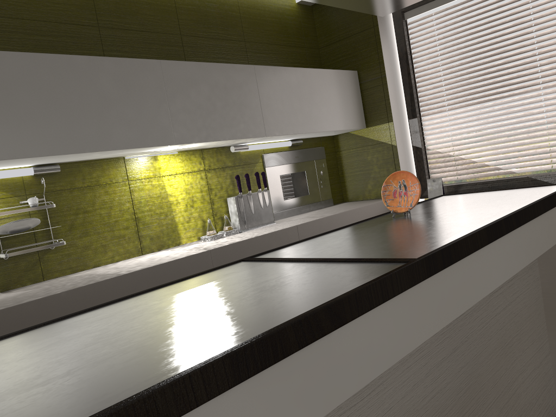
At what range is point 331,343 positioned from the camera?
92 centimetres

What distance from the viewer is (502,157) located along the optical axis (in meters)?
3.18

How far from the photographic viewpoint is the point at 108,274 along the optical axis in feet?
7.03

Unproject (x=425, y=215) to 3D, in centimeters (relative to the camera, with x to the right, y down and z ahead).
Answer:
(60, 3, 196)

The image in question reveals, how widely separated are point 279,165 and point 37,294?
1.89 metres

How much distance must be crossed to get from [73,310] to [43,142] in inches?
27.7

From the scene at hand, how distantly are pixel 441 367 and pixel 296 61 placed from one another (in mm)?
2642

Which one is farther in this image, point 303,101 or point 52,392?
point 303,101

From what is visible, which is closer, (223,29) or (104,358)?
(104,358)

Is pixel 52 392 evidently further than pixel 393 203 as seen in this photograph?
No

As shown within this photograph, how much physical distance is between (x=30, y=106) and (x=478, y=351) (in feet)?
6.62

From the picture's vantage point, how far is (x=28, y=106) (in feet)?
6.45

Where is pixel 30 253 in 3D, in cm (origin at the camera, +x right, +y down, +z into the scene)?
(-115, 21, 224)

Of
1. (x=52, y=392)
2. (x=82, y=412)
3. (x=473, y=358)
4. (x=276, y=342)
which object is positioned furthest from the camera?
(x=473, y=358)

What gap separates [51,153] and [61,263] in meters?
0.60

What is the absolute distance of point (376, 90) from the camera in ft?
11.6

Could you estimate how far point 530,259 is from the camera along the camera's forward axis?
1696 millimetres

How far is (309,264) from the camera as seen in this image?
4.46ft

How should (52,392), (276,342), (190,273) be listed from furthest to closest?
1. (190,273)
2. (276,342)
3. (52,392)

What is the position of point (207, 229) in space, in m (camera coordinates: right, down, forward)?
(-0.43, 0.13, 2.95)

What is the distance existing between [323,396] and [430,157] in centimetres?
294

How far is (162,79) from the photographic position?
2.42 metres

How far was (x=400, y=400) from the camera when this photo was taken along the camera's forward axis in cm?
143
